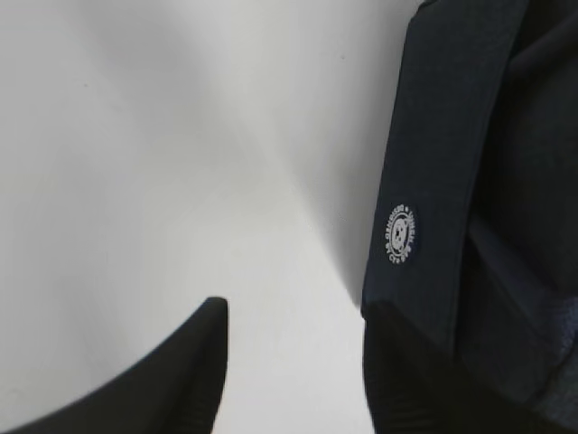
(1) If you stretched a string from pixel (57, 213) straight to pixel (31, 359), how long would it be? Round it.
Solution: 4in.
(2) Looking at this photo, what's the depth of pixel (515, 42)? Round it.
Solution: 8in.
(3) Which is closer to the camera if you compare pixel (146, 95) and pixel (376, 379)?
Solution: Pixel (376, 379).
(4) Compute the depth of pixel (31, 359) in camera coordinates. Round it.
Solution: 13in.
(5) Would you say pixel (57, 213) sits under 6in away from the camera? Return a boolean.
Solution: False
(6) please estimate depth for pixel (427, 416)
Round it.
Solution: 3in.
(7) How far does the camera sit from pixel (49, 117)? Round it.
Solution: 13in.
